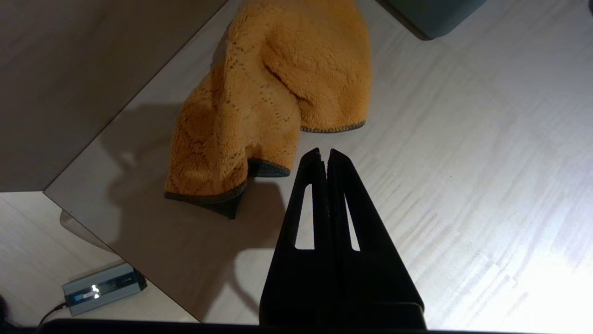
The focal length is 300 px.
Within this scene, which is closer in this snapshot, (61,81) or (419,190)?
(61,81)

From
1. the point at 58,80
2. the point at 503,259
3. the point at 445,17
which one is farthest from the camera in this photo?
the point at 503,259

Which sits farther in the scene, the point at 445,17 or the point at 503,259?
the point at 503,259

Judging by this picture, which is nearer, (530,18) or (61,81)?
(61,81)

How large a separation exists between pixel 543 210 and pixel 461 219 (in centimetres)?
8.4

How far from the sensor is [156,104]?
244 mm

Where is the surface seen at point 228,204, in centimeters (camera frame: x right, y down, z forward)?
(-5.5, 2.7, 24.1)

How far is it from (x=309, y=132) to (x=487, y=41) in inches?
7.50

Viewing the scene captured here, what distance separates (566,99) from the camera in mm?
286

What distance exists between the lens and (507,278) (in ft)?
0.891

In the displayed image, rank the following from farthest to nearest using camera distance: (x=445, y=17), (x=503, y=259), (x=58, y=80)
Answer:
(x=503, y=259)
(x=445, y=17)
(x=58, y=80)

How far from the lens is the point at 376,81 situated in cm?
26.4

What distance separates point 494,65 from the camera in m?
0.278

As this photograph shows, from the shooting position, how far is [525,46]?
283 mm

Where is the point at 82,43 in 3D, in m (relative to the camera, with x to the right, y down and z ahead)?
(-0.120, -0.071, 0.167)

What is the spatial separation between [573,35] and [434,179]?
7.97 inches

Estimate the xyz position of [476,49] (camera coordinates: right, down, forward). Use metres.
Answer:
(0.166, -0.113, 0.277)

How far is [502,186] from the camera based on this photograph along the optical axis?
10.80 inches

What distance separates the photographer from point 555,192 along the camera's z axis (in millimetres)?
281

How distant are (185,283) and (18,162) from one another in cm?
13.9

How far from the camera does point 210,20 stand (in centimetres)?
25.2

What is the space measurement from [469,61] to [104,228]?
0.346m

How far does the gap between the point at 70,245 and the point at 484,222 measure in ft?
3.729
